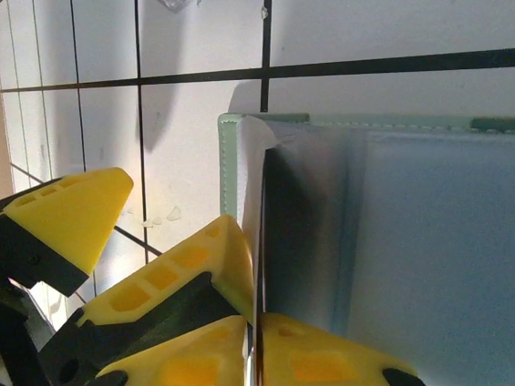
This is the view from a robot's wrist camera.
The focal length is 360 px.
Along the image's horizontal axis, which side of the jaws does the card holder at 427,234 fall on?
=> Right
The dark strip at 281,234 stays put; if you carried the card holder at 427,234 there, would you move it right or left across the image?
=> Left
